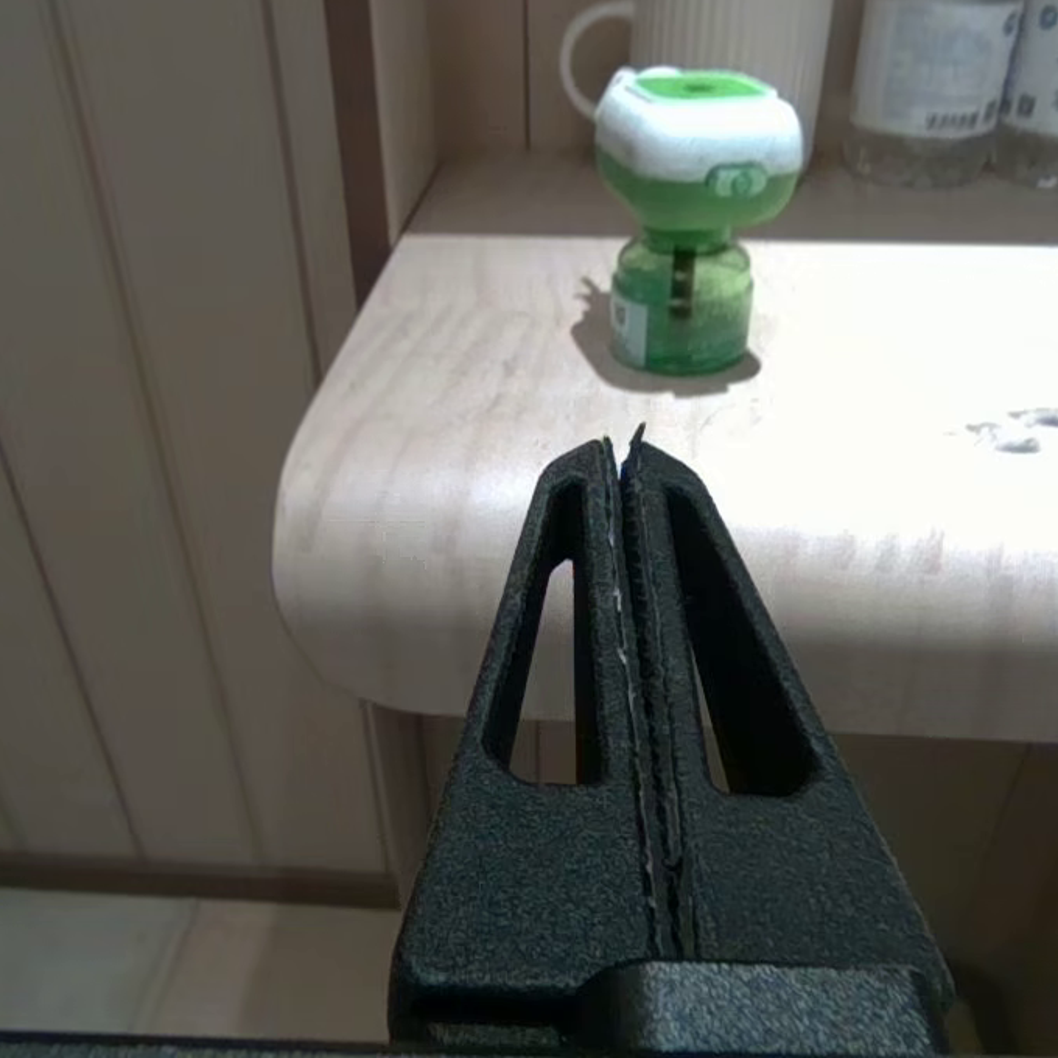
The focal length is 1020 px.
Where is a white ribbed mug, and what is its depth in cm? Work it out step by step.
Position in the image: (722, 10)
Edge pixels: (575, 17), (824, 57)
Size in the image = √((824 − 575)² + (57 − 17)²) = 252 px
Real size ≈ 11.3 cm
Distance from the camera = focal length × real size ÷ size in the image = 1020 × 11.3 ÷ 252 = 45.7 cm
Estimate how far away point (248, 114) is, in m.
0.588
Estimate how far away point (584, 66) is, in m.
0.474
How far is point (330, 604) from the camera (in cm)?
26.8
